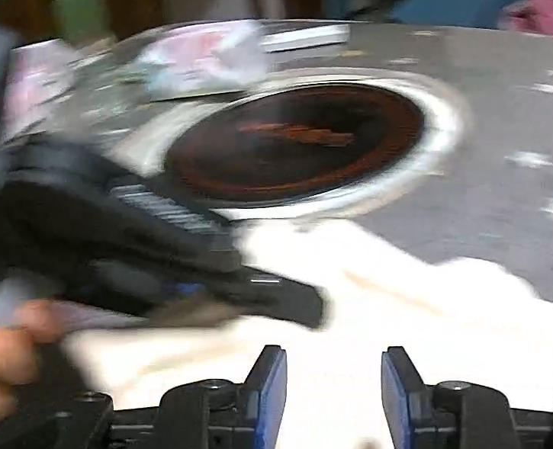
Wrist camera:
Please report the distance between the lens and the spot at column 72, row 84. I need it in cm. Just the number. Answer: 77.6
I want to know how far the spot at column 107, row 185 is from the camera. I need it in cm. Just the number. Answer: 17.8
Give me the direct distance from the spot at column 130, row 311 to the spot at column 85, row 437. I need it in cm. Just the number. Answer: 17.6
